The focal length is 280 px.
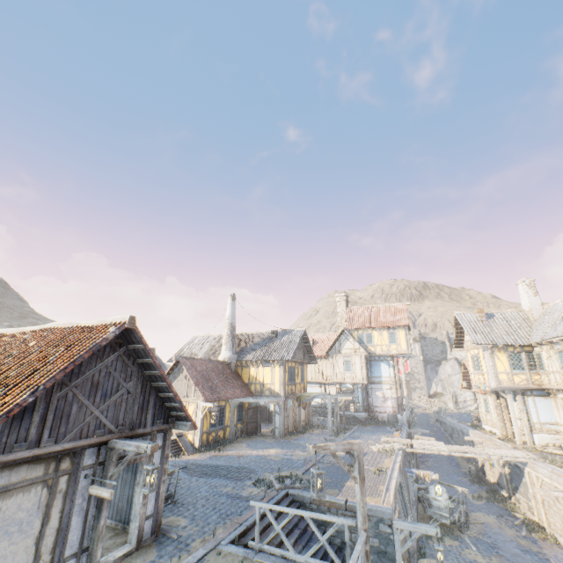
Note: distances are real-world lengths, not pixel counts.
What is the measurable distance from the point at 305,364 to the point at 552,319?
1958 cm

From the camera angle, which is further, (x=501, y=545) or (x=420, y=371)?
(x=420, y=371)

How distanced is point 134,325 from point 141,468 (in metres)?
4.46

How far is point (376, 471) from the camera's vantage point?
14.2m

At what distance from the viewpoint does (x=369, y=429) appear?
2588cm

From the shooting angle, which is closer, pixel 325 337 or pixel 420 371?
pixel 325 337

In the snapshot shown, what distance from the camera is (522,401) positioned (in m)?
20.6

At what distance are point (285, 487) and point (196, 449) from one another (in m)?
8.30

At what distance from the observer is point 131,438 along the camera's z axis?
26.2 feet

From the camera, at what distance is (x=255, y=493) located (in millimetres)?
11484

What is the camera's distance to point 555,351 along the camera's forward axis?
59.8ft

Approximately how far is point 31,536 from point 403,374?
3045cm

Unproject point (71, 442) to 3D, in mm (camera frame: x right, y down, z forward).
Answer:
(-4757, 3660, 6383)

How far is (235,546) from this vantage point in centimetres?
797

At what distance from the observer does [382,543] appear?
33.2 ft

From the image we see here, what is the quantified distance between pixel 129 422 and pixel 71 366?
2703 millimetres

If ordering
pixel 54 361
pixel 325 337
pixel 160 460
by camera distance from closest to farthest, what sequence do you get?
pixel 54 361
pixel 160 460
pixel 325 337

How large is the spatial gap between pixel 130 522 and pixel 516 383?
24.5 m

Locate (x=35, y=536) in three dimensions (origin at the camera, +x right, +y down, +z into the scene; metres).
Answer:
(-5.11, 5.29, 5.85)

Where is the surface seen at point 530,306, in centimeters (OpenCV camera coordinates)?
(1984, 199, 2239)

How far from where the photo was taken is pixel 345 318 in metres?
35.6

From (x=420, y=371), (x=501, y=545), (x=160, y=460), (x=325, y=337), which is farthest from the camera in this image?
(x=420, y=371)

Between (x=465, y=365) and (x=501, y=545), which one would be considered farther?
(x=465, y=365)
